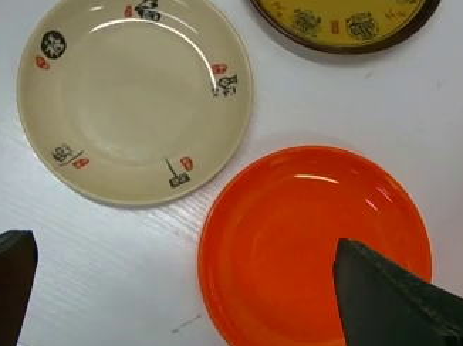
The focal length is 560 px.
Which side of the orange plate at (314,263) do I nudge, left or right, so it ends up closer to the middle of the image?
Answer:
Right.
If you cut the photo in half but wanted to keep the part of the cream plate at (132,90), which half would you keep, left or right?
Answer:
Left.
